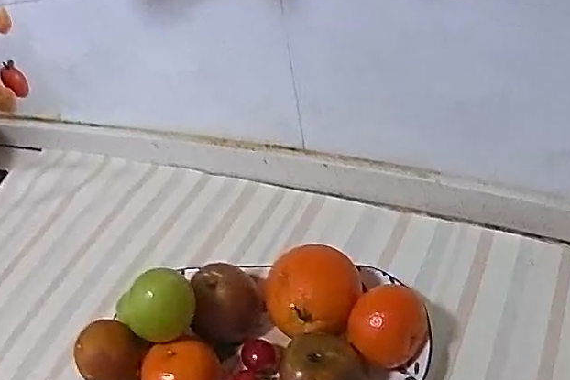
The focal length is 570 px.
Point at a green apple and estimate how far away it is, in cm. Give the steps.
Position in the image: (155, 307)
Edges: (133, 284), (188, 328)
Apparent span = √((188 − 133)² + (328 − 284)²) = 70 px
Physical span ≈ 5.3 cm
Distance = focal length × physical span ÷ apparent span = 570 × 5.3 ÷ 70 = 43.2 cm
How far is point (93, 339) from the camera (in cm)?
39.9
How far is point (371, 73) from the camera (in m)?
0.490
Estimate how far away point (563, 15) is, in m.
0.381
